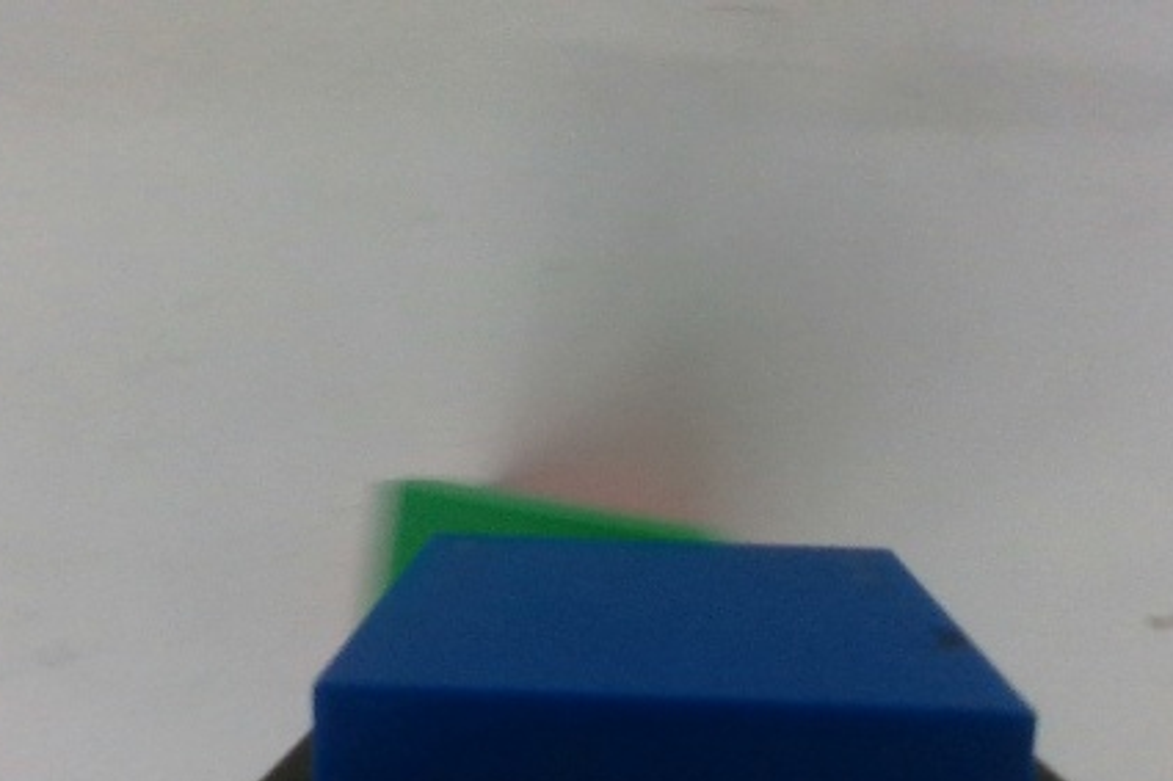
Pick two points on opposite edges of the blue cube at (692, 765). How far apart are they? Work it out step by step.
Actual span ~ 5.3 cm
Endpoints: (316, 765), (1033, 765)
Span in pixels = 1033 - 316 = 717 px
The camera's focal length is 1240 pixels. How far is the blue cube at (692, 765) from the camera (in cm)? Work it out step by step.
Distance from the camera = focal length * actual span / span in pixels = 1240 * 5.3 / 717 = 9.2 cm
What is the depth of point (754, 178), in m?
0.279
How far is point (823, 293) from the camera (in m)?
0.278
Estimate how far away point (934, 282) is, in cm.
27.7
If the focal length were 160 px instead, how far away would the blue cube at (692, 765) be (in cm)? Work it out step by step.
Distance from the camera = focal length * actual span / span in pixels = 160 * 5.3 / 717 = 1.2 cm
